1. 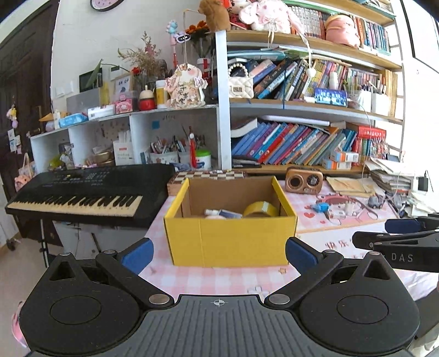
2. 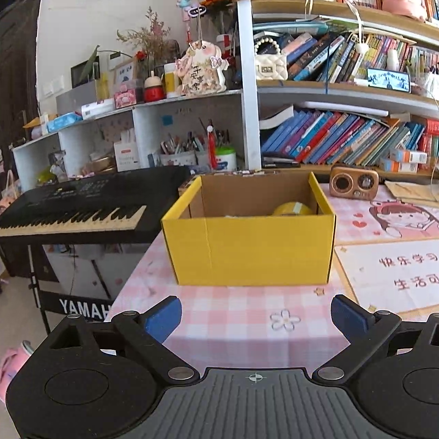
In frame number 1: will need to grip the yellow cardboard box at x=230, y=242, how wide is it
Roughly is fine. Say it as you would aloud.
Twenty-four centimetres
